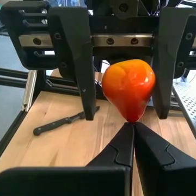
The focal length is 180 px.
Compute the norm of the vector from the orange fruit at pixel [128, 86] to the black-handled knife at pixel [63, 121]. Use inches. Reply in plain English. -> The distance separating the orange fruit at pixel [128, 86] and the black-handled knife at pixel [63, 121] is roughly 18.1 inches.
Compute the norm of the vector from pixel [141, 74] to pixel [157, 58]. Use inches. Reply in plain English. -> The distance separating pixel [141, 74] and pixel [157, 58] is roughly 1.2 inches.
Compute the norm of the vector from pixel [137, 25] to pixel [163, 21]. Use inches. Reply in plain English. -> The distance separating pixel [137, 25] and pixel [163, 21] is roughly 1.1 inches.
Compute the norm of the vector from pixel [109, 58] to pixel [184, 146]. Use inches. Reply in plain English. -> The distance separating pixel [109, 58] and pixel [184, 146] is roughly 18.3 inches.
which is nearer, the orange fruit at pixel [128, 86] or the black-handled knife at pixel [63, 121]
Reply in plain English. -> In the depth comparison of the orange fruit at pixel [128, 86] and the black-handled knife at pixel [63, 121], the closer one is the orange fruit.
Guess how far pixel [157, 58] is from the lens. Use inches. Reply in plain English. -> The estimated depth of pixel [157, 58] from the camera is 4.5 inches.
